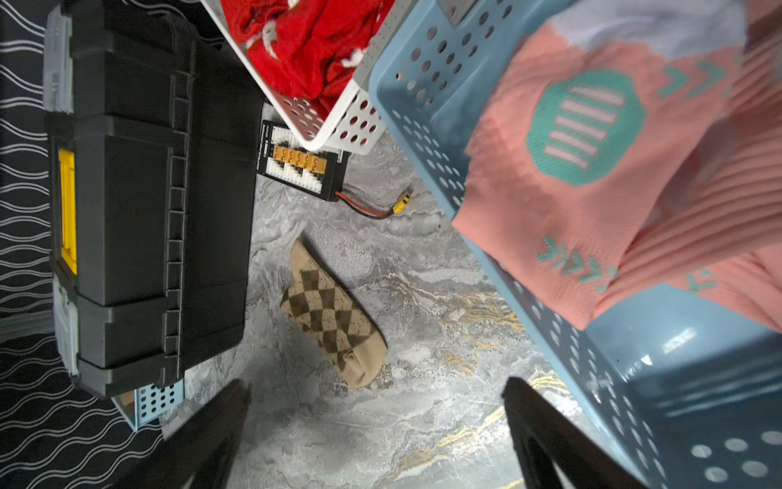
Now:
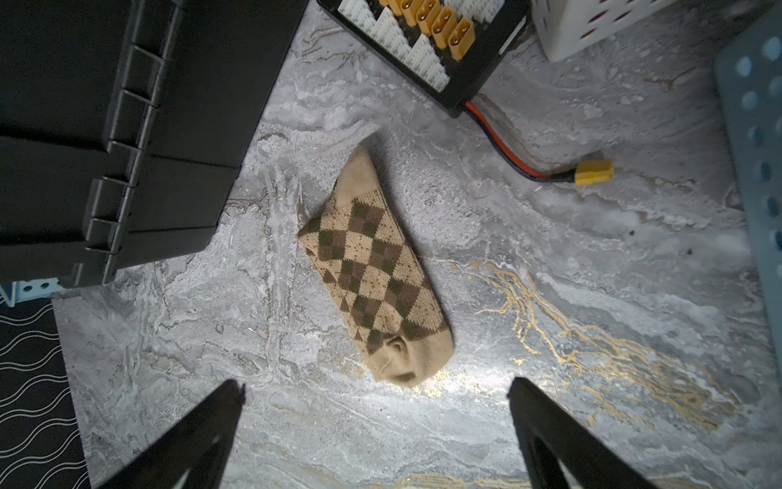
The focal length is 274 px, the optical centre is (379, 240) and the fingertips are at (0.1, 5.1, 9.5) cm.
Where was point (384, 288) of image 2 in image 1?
[334, 320]
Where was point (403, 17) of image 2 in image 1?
[293, 165]
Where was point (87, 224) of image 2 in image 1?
[163, 342]
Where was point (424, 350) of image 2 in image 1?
[364, 351]
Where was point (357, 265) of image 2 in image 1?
[318, 311]
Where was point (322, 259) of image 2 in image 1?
[296, 316]
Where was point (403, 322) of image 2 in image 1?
[347, 337]
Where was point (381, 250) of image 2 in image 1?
[325, 296]
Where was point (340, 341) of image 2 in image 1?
[328, 372]
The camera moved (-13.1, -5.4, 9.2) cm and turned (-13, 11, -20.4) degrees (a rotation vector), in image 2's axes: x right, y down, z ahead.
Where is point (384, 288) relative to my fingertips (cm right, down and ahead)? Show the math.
Same point in image 1: (334, 320)
Lens distortion: small
Without the rotation = (334, 320) rotated by (13, -11, 20.4) degrees = (266, 229)
Disparity in x = 266 - 384 = -118 px
Pixels from centre = 266 - 379 = -113 px
Depth = (focal length * move right - pixels from centre * move ahead) / disparity = (274 * (-13.1) - (-113) * 9.2) / (-118) = (-3589.4 - (-1039.6)) / (-118) = -2549.8 / (-118) = 21.6 cm
Right of the camera: about 0.4 cm
Down from the camera: about 3.6 cm
Offset = (right, down, depth) - fingertips = (0.4, 3.6, 21.6) - (0.1, 5.1, 9.5) = (0.3, -1.5, 12.1) cm
Would closing now pinch that exact spot? no
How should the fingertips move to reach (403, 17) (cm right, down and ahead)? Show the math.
Same point in image 1: (293, 165)
Lens distortion: small
Without the rotation = (293, 165) rotated by (13, -11, 20.4) degrees = (269, 42)
Disparity in x = 269 - 403 = -134 px
Pixels from centre = 269 - 379 = -110 px
Depth = (focal length * move right - pixels from centre * move ahead) / disparity = (274 * (-13.1) - (-110) * 9.2) / (-134) = (-3589.4 - (-1012)) / (-134) = -2577.4 / (-134) = 19.2 cm
Right of the camera: about 1.7 cm
Down from the camera: about -14.5 cm
Offset = (right, down, depth) - fingertips = (1.7, -14.5, 19.2) - (0.1, 5.1, 9.5) = (1.6, -19.6, 9.7) cm
Would closing now pinch that exact spot? no
